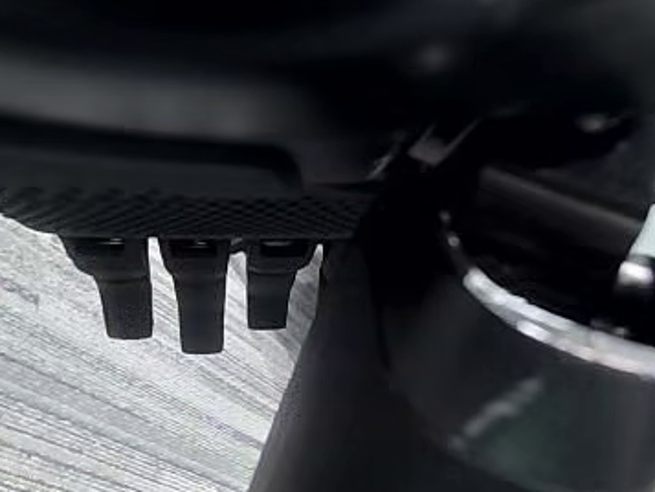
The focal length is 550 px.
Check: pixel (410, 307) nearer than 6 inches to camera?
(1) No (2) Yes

2

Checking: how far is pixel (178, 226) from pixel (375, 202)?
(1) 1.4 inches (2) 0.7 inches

1

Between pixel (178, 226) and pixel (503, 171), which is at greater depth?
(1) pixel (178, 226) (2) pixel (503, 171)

1

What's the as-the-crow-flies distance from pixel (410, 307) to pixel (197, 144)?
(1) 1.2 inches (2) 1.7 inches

1

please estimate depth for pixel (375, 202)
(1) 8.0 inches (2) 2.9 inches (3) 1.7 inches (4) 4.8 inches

2

